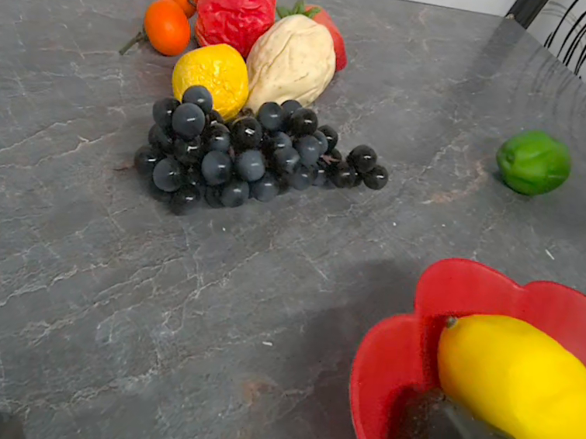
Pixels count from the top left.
<question>whats closer to the camera the spot at pixel [100, 5] or the spot at pixel [279, 386]</question>
<answer>the spot at pixel [279, 386]</answer>
<question>Does the spot at pixel [201, 121] fall at a range of less than 500 millimetres from the camera? Write 1 for yes and 0 for no.</question>
<answer>1</answer>
<question>Find the distance between the spot at pixel [16, 426] and the spot at pixel [279, 386].</question>
<answer>196 millimetres</answer>
<question>How far away from the viewer does the spot at pixel [487, 113] sit?</question>
<answer>579 millimetres</answer>
